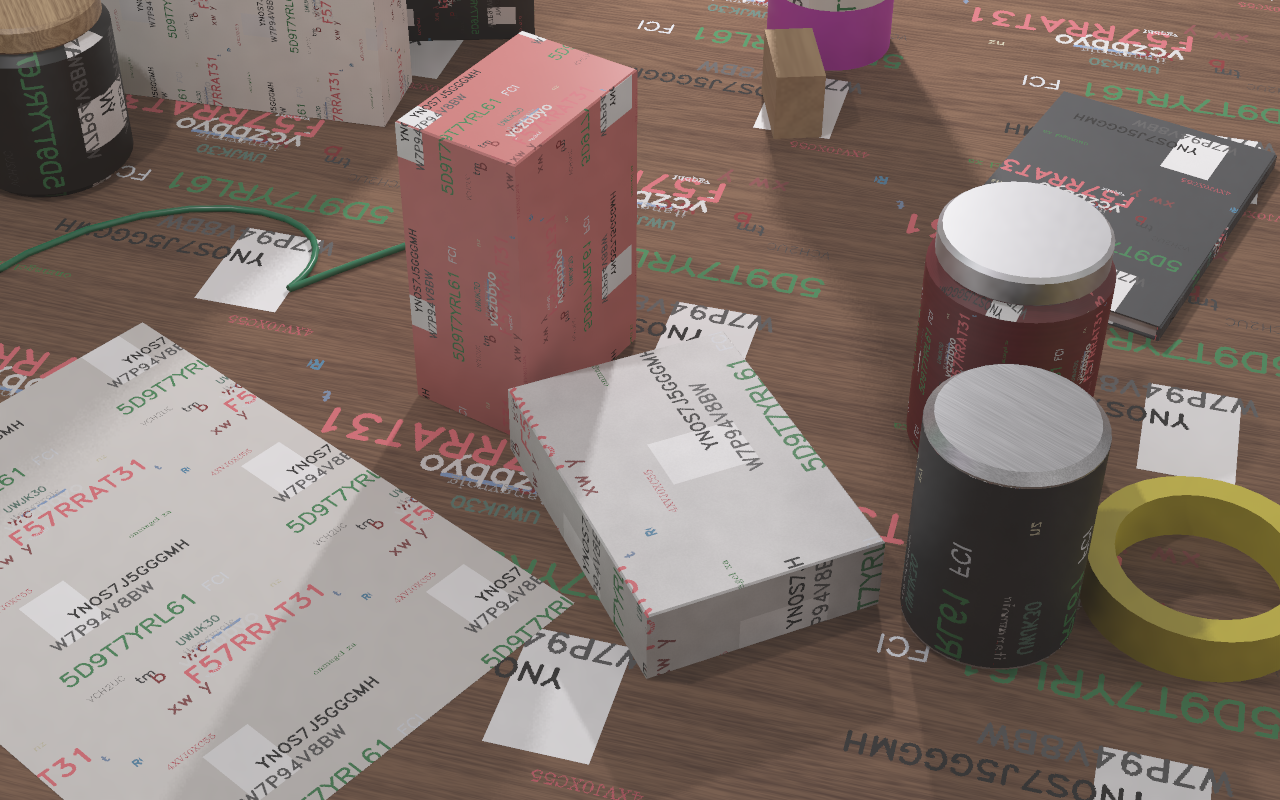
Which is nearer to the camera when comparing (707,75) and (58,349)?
(58,349)

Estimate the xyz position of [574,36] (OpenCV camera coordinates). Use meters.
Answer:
(-0.040, -0.224, 1.236)

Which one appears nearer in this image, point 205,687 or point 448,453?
point 205,687

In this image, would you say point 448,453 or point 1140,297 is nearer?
point 448,453

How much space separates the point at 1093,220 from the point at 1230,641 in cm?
19.1

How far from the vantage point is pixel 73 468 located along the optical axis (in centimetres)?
92.8

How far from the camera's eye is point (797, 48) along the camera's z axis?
3.761 feet

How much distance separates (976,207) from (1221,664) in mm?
221

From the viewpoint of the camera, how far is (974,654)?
826 mm

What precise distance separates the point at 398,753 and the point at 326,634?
0.074m

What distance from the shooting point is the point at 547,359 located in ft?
3.054

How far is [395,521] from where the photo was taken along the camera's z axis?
901mm

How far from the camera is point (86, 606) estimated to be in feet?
2.820

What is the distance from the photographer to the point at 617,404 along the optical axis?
2.975 feet

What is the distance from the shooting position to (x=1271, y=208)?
1.096 m

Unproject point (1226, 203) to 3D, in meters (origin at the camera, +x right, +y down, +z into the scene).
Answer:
(0.317, -0.106, 1.084)

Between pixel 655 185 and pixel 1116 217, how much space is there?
9.85 inches
